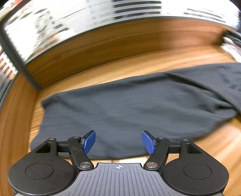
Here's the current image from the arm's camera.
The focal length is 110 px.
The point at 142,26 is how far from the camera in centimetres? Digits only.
31.4
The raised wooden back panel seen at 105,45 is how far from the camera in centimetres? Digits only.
33.4
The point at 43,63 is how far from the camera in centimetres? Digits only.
31.0
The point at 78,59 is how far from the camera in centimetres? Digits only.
34.7
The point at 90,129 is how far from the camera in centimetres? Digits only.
25.0
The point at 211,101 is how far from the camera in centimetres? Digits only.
22.2
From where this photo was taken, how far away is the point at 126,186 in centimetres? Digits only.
4.4
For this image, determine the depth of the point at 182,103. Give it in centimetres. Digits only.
24.3
